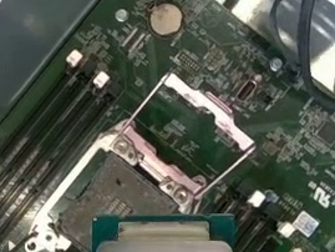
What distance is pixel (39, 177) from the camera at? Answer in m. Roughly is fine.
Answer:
The depth is 0.30 metres.
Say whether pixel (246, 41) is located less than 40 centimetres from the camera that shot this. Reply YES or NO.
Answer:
YES
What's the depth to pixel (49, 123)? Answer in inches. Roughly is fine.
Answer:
12 inches.
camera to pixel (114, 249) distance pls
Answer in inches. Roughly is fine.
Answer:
I'd estimate 6 inches.
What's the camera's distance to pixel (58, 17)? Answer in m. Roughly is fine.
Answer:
Somewhere near 0.26 metres.
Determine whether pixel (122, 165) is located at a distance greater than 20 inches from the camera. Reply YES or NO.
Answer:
NO
